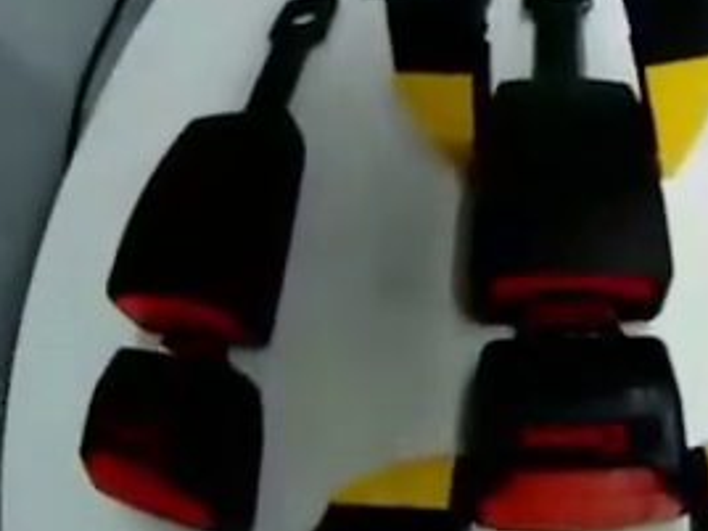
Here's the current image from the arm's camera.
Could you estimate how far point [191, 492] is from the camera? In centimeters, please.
about 13.4 centimeters
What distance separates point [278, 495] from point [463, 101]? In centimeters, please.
about 12.3 centimeters
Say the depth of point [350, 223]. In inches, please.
about 7.2 inches
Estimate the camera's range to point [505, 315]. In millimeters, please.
about 145 millimeters
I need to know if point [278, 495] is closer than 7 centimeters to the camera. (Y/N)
N
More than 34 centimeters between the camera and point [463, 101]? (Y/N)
N
